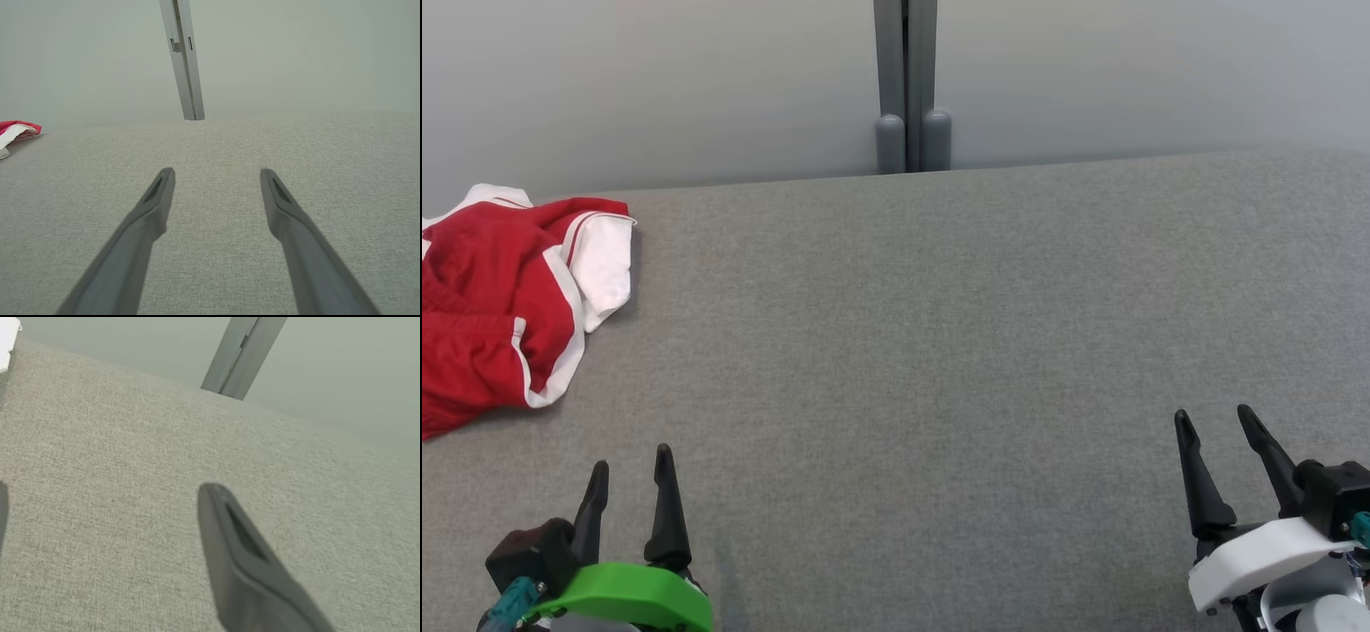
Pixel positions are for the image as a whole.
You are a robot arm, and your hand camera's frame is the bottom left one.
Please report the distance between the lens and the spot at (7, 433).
roughly 10.8 inches
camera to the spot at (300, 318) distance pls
roughly 29.0 inches
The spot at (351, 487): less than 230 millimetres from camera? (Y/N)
N
